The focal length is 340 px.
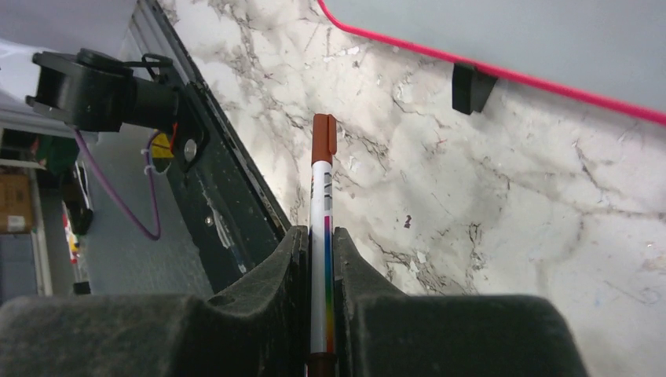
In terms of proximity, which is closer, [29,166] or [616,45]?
[616,45]

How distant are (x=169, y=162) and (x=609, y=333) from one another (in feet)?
1.658

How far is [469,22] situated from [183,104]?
1.295 feet

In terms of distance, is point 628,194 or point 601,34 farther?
point 628,194

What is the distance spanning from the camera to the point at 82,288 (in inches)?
26.82

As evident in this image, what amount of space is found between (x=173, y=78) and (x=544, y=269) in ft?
1.644

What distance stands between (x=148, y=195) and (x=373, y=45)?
1.421 feet

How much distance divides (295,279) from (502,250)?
153 mm

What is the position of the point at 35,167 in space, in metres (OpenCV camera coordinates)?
(-1.880, -0.143, 2.115)

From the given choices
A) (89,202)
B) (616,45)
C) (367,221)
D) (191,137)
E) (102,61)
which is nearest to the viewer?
(616,45)

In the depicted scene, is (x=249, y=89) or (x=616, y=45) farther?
(x=249, y=89)

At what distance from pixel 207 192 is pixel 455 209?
30.5cm

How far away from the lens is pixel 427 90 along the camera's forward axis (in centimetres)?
23.9

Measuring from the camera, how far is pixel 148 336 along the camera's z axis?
0.031 m

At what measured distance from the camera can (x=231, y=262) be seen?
0.374m

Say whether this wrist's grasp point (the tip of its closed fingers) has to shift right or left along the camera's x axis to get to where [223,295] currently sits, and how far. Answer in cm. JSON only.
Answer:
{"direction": "left", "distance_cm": 2.0}

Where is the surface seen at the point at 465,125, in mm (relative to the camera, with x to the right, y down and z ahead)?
(85, -42, 221)

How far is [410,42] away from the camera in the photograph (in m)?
0.216

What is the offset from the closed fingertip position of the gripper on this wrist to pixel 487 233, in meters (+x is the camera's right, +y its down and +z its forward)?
(0.098, 0.008, 0.059)

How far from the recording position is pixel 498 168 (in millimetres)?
206

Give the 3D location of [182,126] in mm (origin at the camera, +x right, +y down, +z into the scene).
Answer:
(-205, -87, 456)

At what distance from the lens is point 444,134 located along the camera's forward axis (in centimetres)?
23.0

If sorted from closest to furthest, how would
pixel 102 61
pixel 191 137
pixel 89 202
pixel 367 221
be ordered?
pixel 367 221 → pixel 102 61 → pixel 191 137 → pixel 89 202

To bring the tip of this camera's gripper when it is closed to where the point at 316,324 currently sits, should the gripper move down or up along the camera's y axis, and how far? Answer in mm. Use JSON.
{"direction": "down", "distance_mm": 23}

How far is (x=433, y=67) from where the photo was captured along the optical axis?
238mm

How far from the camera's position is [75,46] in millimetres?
606

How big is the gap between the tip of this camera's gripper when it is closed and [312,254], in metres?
0.022
